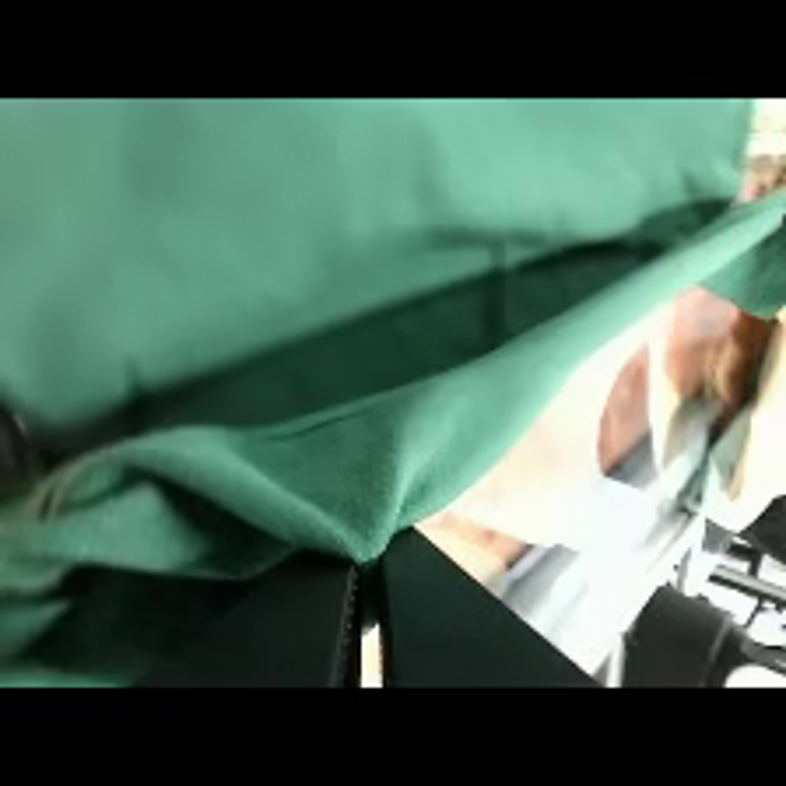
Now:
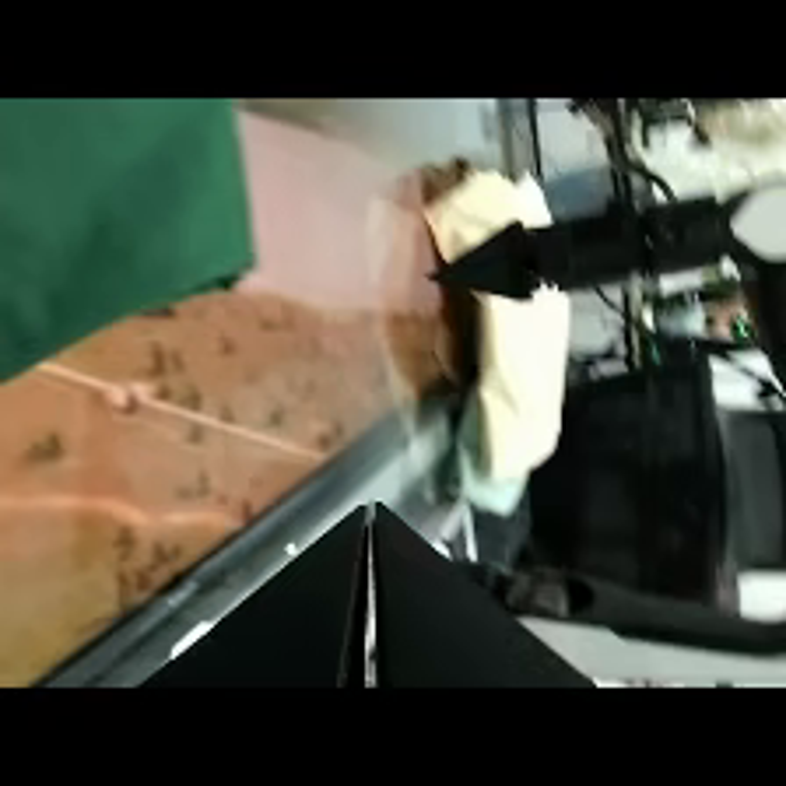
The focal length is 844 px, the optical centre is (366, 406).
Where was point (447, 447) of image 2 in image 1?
[698, 463]
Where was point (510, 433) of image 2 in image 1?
[771, 462]
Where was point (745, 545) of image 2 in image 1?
out of view
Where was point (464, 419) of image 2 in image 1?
[724, 436]
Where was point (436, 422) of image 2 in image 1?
[695, 441]
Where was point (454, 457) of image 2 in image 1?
[702, 473]
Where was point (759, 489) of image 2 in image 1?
out of view
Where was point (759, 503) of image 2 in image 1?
out of view
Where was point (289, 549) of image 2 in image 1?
[535, 591]
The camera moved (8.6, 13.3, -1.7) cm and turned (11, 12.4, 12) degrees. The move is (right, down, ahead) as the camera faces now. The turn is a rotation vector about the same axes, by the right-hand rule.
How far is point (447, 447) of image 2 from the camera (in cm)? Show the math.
In image 1: (698, 463)
Lens distortion: small
Without the rotation = (698, 463) rotated by (-11, -12.4, -12) degrees = (528, 571)
Parallax in y = 571 − 447 = 124 px
Pixels from centre = 571 − 406 = 165 px
Depth = (focal length × move down − pixels from centre × move ahead) ÷ parallax = (844 × 13.3 − 165 × (-1.7)) ÷ 124 = (11225.2 − (-280.5)) ÷ 124 = 11505.7 ÷ 124 = 92.8 cm
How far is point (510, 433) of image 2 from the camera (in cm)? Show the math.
In image 1: (771, 462)
Lens distortion: small
Without the rotation = (771, 462) rotated by (-11, -12.4, -12) degrees = (590, 554)
Parallax in y = 554 − 433 = 121 px
Pixels from centre = 554 − 406 = 148 px
Depth = (focal length × move down − pixels from centre × move ahead) ÷ parallax = (844 × 13.3 − 148 × (-1.7)) ÷ 121 = (11225.2 − (-251.6)) ÷ 121 = 11476.8 ÷ 121 = 94.8 cm
